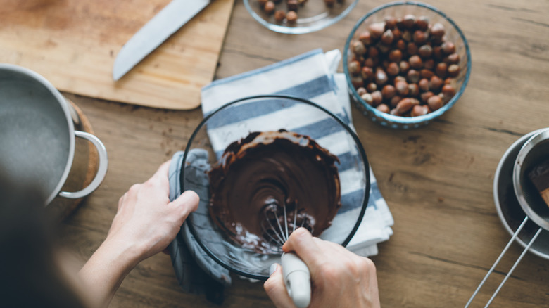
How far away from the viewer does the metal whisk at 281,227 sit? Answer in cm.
About 53.0 centimeters.
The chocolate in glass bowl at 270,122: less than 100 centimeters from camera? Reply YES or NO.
YES.
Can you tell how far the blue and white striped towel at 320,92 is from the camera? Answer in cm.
About 56.7 centimeters.
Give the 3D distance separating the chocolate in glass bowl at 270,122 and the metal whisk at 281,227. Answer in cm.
About 12.6 centimeters.
